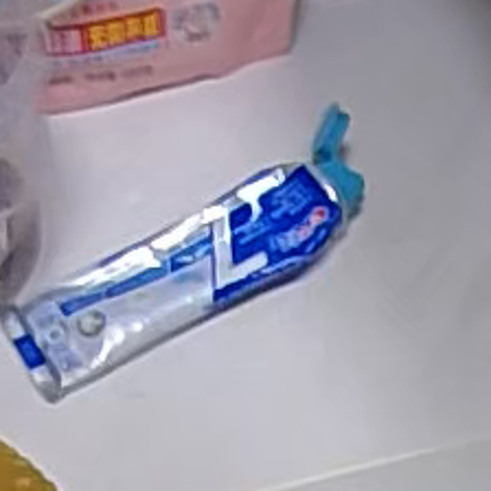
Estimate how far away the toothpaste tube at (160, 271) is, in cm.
60.2
